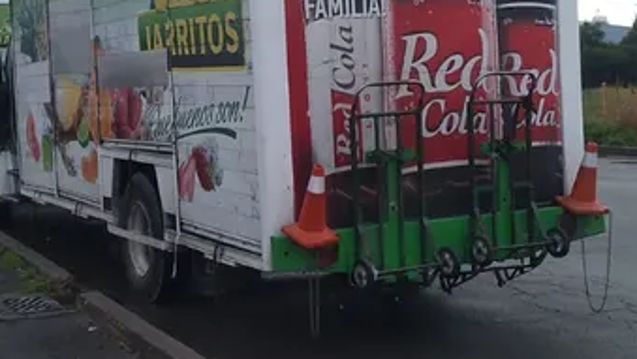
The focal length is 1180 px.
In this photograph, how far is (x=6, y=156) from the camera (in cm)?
1329

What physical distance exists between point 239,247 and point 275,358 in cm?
78

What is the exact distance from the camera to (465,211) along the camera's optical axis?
24.3 feet

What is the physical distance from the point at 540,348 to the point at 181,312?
9.26ft

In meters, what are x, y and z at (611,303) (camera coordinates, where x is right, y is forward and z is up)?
(2.13, 8.72, -0.90)

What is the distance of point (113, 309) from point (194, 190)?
43.3 inches

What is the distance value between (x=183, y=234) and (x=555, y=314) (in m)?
2.68

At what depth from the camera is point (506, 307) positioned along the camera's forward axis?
8753mm

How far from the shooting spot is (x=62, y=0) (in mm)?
10346

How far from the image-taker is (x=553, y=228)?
7625 mm

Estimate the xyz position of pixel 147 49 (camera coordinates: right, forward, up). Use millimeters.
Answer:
(-1242, 8516, 941)

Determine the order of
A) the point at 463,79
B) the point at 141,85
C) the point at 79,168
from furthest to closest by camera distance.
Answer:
1. the point at 79,168
2. the point at 141,85
3. the point at 463,79

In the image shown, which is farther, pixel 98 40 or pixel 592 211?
pixel 98 40

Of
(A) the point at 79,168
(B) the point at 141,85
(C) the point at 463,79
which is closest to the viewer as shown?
(C) the point at 463,79

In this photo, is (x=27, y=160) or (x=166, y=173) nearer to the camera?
(x=166, y=173)

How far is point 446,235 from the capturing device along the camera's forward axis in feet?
24.0

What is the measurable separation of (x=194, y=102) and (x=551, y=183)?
94.5 inches

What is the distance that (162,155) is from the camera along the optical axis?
8.52m

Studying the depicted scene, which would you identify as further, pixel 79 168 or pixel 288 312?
pixel 79 168

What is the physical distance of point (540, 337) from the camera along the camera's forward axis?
782 centimetres

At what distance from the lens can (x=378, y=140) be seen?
23.3 ft

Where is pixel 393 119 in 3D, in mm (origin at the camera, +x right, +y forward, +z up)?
(452, 7124, 363)

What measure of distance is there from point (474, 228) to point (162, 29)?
2592 mm
